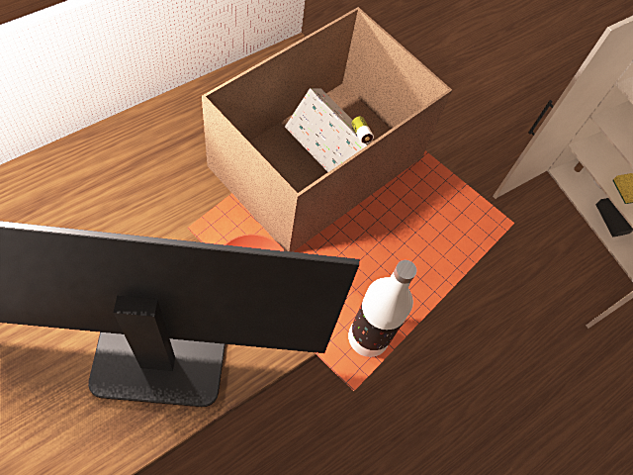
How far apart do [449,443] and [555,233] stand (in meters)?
0.921

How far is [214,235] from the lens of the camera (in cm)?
123.4

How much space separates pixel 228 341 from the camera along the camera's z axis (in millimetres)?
1016

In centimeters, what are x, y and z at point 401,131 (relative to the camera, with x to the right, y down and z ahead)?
(15.4, -19.3, 115.0)

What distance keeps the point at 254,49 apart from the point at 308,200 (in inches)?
22.08

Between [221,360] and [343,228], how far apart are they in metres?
0.361

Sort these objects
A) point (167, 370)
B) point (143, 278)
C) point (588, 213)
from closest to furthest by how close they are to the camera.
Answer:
point (143, 278)
point (167, 370)
point (588, 213)

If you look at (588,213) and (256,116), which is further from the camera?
(588,213)

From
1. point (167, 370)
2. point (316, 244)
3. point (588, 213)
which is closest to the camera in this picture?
point (167, 370)

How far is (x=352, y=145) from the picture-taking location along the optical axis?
1.215 metres

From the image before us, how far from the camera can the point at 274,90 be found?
4.128 feet

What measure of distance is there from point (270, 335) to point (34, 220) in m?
0.554

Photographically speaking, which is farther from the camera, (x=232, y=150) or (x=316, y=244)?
(x=316, y=244)

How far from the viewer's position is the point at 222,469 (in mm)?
1891

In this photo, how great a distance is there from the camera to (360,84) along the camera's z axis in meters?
1.389

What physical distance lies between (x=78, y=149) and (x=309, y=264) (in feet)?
2.481

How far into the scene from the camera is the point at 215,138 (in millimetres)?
1177

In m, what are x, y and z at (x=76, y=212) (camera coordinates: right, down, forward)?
(-0.464, -0.049, 1.226)

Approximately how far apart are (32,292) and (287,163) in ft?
1.976

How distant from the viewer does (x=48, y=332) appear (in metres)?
1.113

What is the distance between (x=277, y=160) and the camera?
1326 millimetres

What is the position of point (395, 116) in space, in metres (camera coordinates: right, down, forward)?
(0.168, -0.260, 1.356)
